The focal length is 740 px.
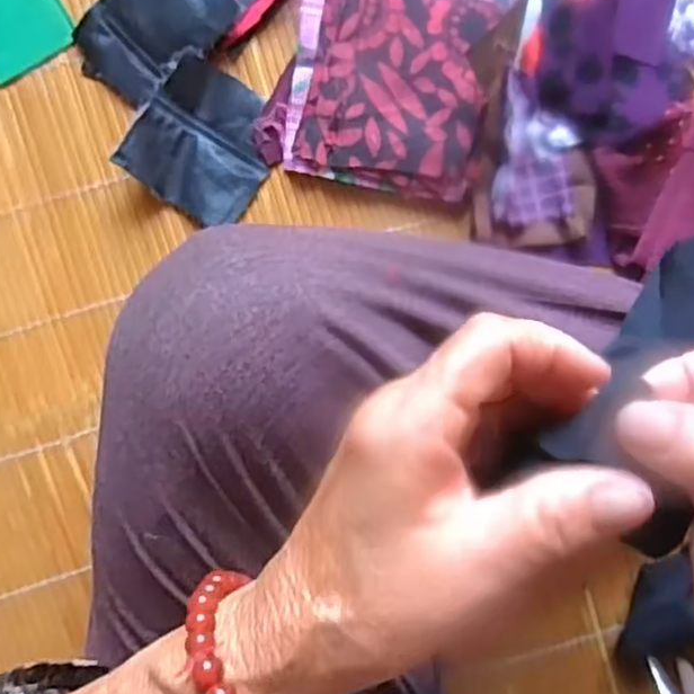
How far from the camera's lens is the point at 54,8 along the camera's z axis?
42.3 centimetres

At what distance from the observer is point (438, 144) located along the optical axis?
0.405 meters

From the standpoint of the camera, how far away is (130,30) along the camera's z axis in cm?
40.9

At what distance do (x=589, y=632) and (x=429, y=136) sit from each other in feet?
0.990

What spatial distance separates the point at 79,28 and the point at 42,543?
10.96 inches

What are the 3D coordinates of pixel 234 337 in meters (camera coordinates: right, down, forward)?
(-0.035, -0.003, 0.263)

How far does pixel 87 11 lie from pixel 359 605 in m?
0.357

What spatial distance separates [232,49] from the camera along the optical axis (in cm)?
41.6

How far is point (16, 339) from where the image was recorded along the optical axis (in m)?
0.435

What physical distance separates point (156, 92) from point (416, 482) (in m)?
0.304

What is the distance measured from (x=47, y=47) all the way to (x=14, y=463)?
0.225m

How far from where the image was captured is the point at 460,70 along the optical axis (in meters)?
0.399

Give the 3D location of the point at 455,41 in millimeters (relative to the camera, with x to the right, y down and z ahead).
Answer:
(63, -167, 400)

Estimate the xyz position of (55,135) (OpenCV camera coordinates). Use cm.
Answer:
(-15.1, -11.4, 43.1)

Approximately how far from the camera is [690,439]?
0.188 m

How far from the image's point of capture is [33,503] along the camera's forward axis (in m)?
0.438

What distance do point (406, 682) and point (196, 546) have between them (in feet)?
0.445

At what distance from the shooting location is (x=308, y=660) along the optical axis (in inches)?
7.55
